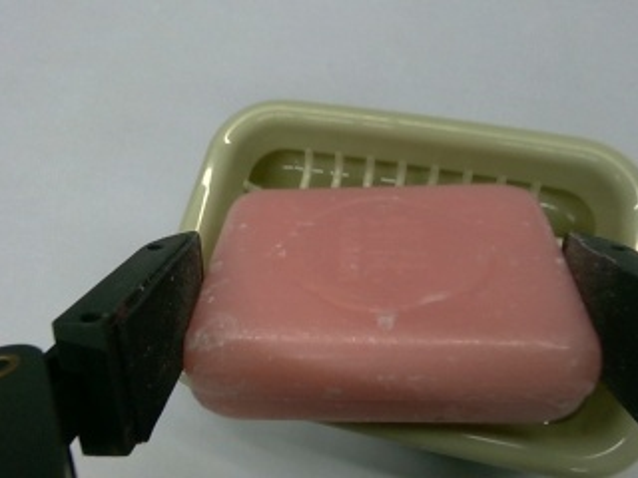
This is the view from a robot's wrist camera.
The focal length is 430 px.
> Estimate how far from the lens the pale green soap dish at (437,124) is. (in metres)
Estimated at 0.121 m.
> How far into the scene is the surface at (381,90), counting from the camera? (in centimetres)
About 16.5 cm.
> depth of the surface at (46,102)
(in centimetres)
It's roughly 18.7 cm from the lens.
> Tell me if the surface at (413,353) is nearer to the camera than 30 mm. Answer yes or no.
no
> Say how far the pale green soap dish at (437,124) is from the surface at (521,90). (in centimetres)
The distance is about 5.9 cm.
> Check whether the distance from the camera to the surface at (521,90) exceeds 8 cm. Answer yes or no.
yes
